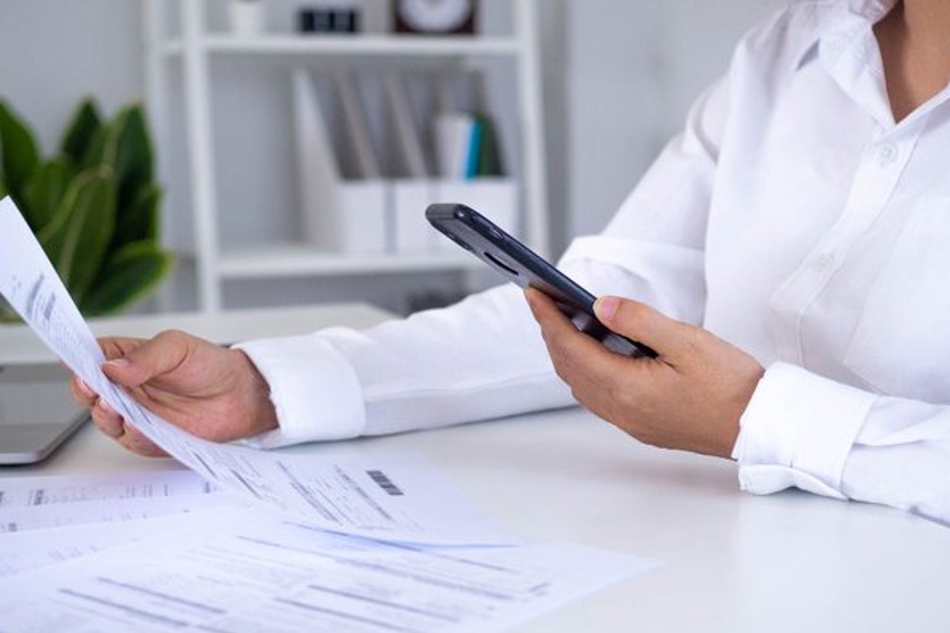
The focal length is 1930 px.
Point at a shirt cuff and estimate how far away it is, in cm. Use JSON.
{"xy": [799, 431], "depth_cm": 98.9}
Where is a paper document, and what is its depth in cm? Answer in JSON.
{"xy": [226, 466], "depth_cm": 98.1}
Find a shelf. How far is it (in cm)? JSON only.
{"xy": [355, 46], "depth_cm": 251.8}
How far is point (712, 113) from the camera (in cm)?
133.5
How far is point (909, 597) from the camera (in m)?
0.859
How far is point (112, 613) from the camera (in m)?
0.822
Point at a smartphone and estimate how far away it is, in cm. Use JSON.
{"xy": [527, 271], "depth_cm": 98.0}
